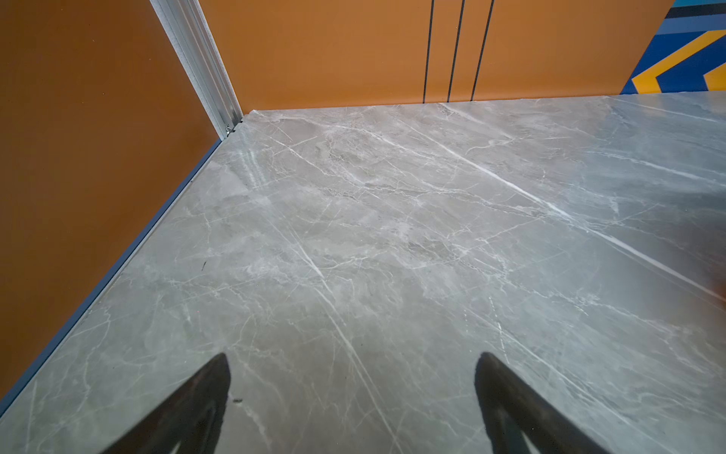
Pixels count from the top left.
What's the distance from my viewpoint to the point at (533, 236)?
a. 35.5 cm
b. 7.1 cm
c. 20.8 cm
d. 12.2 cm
c

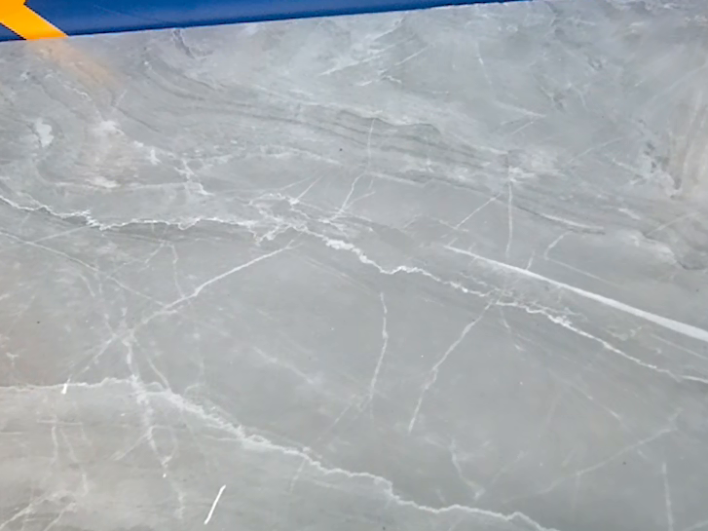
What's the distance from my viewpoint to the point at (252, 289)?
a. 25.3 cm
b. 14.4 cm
a

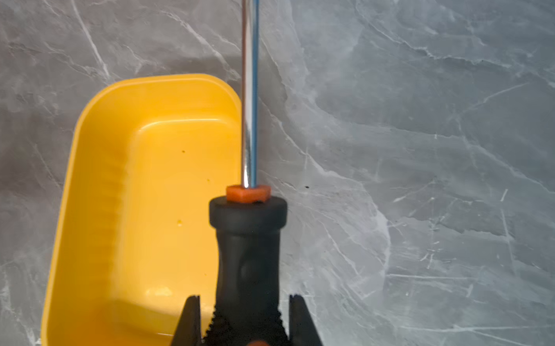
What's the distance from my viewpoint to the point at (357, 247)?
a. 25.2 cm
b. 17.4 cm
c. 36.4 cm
a

